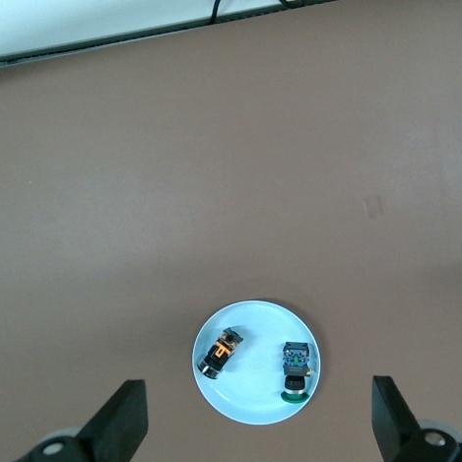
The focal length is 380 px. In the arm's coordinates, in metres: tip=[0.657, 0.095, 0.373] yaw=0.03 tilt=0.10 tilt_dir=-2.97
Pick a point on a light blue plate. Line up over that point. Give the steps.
Light blue plate: pixel (246, 389)
Going straight down, the gripper lands at: (304, 257)
Error right in the image ≈ -0.088 m
Error up in the image ≈ -0.196 m
Image right, in the arm's axes = (cos(yaw), sin(yaw)) = (cos(0.03), sin(0.03)) = (1.000, 0.030)
Image up, in the arm's axes = (-sin(yaw), cos(yaw)) = (-0.030, 1.000)
Move = error right × image right + error up × image up = -0.088 × (1.000, 0.030) + (-0.196) × (-0.030, 1.000) = (-0.082, -0.199) m
Target = tip + move = (0.657, 0.095) + (-0.082, -0.199) = (0.575, -0.104) m
Length of the move = √((-0.082)² + (-0.199)²) = 0.215 m
Lined up before moving (within 0.02 m)? 0.215 ≥ 0.02, so no
